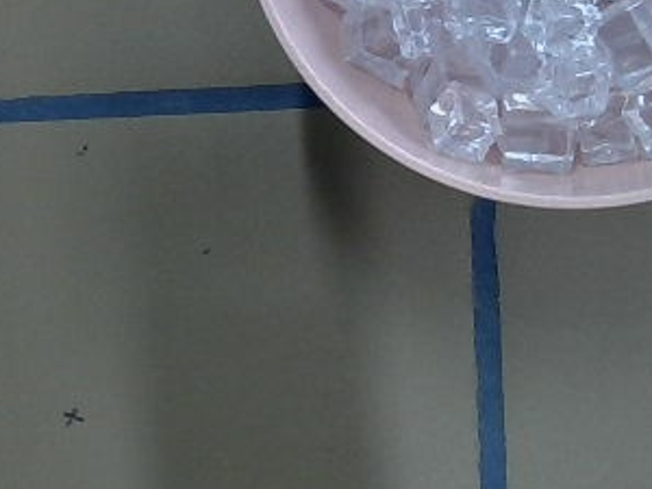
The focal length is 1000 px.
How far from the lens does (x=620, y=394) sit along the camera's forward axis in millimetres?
386

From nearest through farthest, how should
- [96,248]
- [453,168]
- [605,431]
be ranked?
[453,168], [605,431], [96,248]

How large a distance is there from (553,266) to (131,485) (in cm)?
18.9

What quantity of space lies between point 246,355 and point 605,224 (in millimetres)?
150

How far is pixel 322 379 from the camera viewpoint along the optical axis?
401 mm

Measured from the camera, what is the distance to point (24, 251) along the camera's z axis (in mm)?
416

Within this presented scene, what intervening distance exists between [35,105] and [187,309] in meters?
0.105

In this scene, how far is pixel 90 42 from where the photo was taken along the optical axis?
16.15 inches

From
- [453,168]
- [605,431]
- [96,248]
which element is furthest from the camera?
[96,248]

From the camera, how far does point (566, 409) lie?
1.277 ft

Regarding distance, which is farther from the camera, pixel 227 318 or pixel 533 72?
pixel 227 318

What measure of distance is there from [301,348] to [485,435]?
0.080 m

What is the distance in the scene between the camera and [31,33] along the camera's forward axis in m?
0.413

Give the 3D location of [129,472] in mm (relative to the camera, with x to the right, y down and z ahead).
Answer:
(-78, 91, 413)

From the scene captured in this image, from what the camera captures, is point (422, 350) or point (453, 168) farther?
point (422, 350)

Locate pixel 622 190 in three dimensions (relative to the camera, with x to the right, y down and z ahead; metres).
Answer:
(0.089, -0.016, 0.297)

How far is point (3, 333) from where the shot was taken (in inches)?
16.48

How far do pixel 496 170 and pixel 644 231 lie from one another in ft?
0.293

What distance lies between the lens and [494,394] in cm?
39.3

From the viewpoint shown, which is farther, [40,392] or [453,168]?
[40,392]

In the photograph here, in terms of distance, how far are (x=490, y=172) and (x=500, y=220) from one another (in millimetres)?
71

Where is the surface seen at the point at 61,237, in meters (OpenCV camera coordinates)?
(-0.107, -0.003, 0.414)

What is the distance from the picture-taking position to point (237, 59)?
40.2 cm
